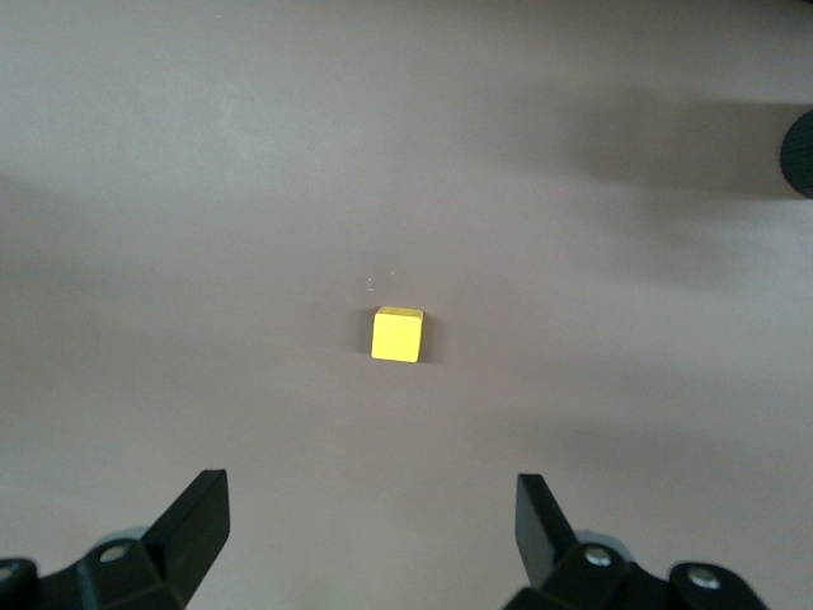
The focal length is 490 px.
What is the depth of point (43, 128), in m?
0.572
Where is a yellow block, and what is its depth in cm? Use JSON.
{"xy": [396, 327], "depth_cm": 51.7}
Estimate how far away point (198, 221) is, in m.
0.575
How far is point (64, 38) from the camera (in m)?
0.554
